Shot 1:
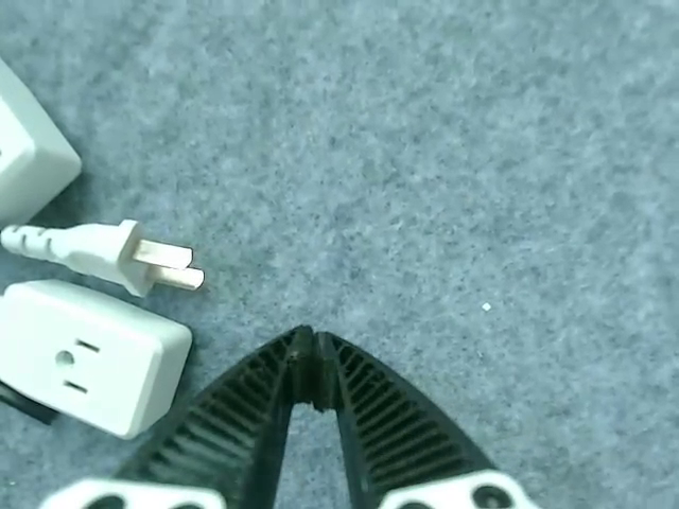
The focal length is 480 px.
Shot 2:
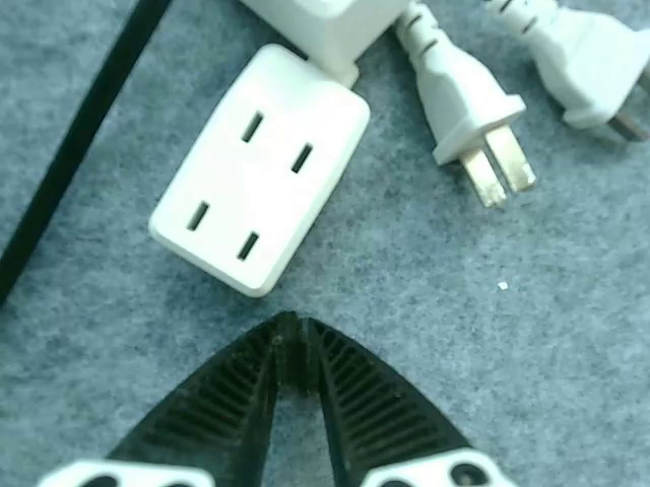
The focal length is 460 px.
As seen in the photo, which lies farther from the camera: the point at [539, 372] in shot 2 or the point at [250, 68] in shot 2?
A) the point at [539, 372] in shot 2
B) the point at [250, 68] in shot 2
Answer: A) the point at [539, 372] in shot 2
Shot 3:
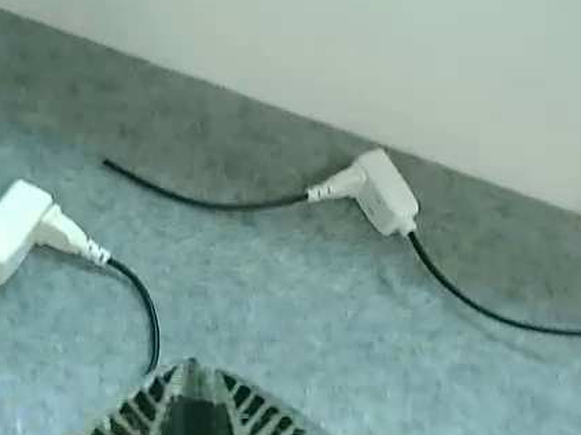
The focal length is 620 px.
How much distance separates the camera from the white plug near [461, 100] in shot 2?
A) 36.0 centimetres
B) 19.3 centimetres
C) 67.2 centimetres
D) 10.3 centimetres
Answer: D) 10.3 centimetres
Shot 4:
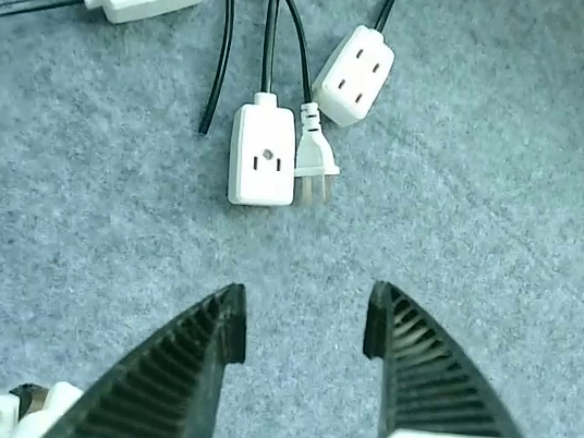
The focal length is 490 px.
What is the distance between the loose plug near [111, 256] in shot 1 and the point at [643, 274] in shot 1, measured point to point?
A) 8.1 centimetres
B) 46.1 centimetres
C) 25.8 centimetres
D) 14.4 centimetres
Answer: D) 14.4 centimetres
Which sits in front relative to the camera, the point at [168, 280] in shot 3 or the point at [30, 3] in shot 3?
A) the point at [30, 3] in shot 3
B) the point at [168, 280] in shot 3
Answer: B) the point at [168, 280] in shot 3
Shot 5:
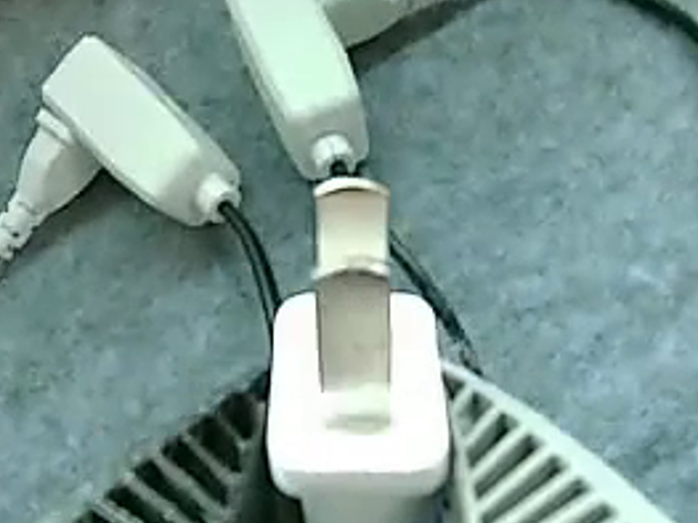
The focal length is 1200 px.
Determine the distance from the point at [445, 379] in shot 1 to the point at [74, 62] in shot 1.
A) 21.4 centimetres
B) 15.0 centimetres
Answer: B) 15.0 centimetres
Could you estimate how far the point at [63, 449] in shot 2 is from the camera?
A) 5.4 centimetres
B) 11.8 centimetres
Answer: B) 11.8 centimetres
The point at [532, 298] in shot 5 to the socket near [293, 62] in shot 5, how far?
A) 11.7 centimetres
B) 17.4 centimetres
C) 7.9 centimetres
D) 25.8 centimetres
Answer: C) 7.9 centimetres
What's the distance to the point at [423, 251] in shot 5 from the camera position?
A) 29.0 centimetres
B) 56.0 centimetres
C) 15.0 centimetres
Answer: A) 29.0 centimetres
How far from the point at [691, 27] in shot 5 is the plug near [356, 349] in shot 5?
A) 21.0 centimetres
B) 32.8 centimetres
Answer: A) 21.0 centimetres
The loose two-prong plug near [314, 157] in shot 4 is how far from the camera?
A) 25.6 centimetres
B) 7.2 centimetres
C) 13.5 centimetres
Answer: A) 25.6 centimetres
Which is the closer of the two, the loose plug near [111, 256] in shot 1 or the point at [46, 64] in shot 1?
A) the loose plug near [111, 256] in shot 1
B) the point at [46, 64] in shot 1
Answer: A) the loose plug near [111, 256] in shot 1
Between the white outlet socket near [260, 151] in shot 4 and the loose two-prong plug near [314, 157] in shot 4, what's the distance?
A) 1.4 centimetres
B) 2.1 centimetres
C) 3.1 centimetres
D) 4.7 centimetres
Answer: C) 3.1 centimetres
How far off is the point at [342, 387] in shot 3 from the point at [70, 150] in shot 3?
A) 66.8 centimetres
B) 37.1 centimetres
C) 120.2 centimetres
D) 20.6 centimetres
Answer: D) 20.6 centimetres
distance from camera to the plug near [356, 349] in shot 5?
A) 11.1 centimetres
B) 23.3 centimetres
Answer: A) 11.1 centimetres
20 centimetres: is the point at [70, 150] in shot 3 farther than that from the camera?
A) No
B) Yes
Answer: B) Yes
